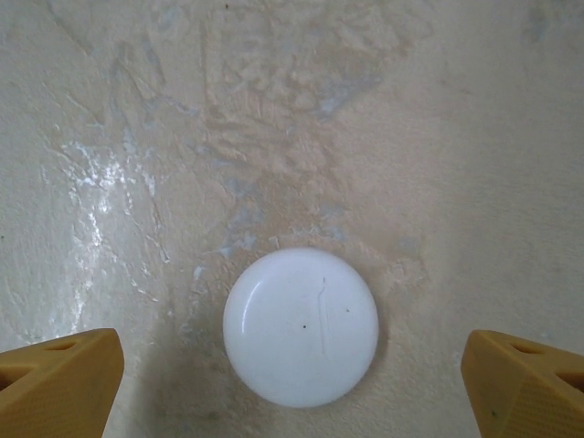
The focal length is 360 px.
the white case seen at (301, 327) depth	10.9 centimetres
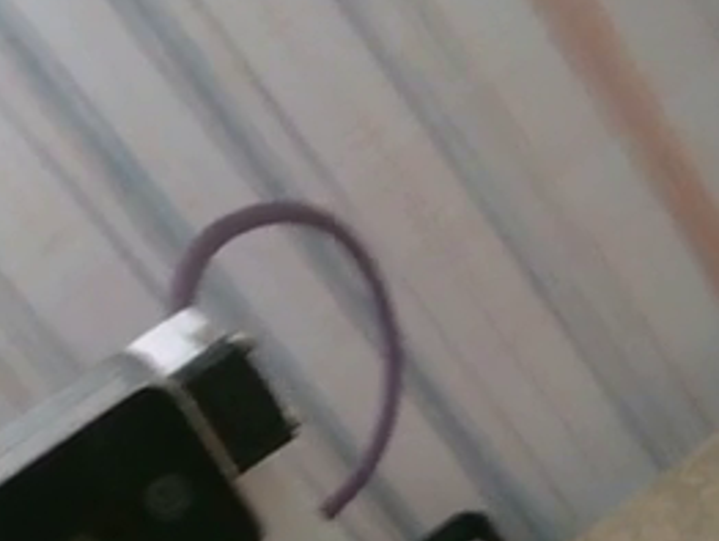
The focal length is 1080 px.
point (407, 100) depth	74.2 centimetres
